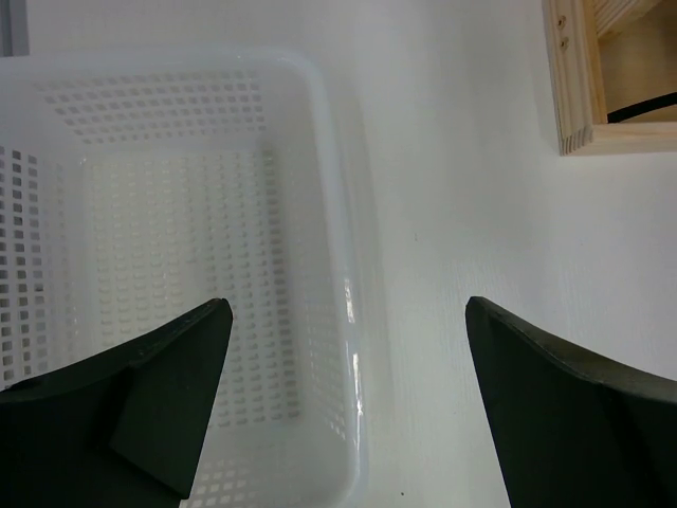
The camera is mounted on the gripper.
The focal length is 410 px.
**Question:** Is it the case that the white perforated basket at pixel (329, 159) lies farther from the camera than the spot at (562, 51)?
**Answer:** no

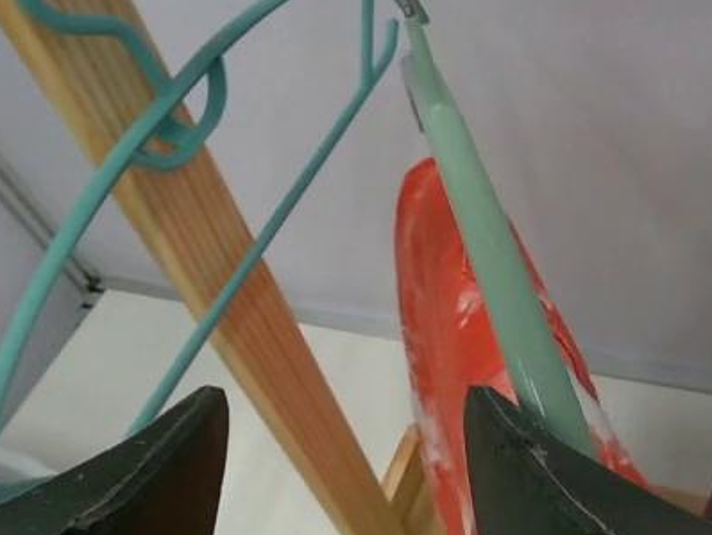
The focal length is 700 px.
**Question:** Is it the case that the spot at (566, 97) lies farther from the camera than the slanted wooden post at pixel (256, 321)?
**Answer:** yes

